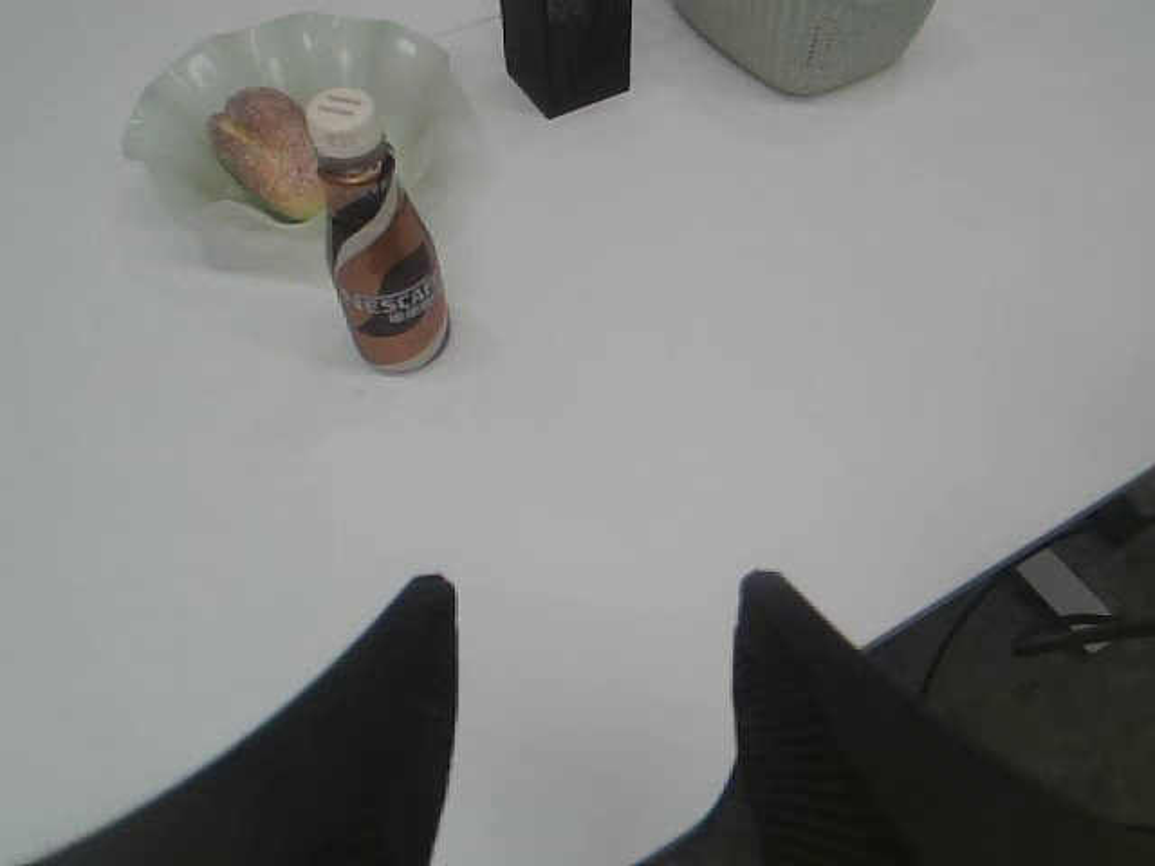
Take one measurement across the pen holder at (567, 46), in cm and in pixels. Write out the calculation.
True size ≈ 9.2 cm
Edges: (506, 58), (628, 58)
Size in pixels = 628 - 506 = 122 px
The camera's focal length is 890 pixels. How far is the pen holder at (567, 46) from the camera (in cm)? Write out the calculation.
Depth = focal length · true size / size in pixels = 890 · 9.2 / 122 = 67.1 cm
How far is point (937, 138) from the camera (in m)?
0.634
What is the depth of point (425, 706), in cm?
9.9
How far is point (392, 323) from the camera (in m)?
0.481
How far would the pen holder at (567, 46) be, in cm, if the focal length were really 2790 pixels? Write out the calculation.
Depth = focal length · true size / size in pixels = 2790 · 9.2 / 122 = 210.4 cm
